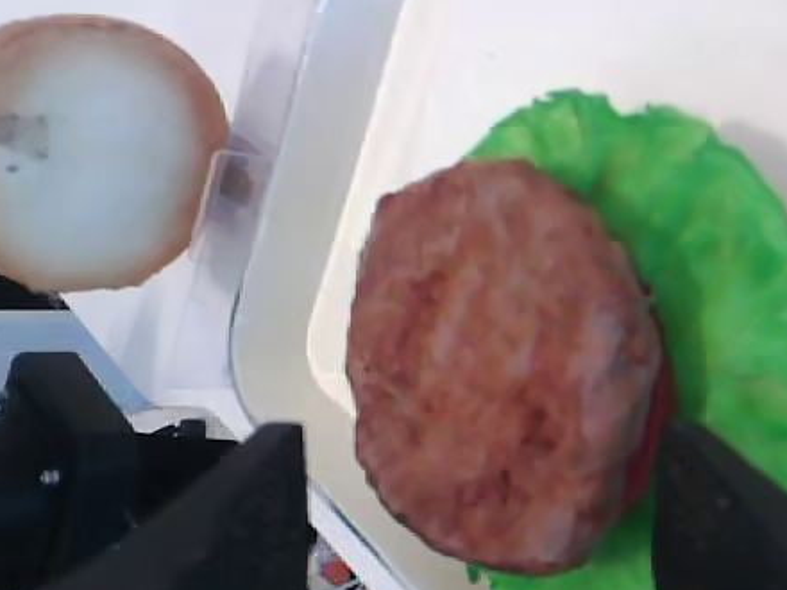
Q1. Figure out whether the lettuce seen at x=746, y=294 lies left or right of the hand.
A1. Right

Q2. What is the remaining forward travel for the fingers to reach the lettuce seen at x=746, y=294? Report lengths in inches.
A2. 2.0 in

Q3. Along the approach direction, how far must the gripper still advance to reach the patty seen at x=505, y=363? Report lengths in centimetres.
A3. 5.9 cm

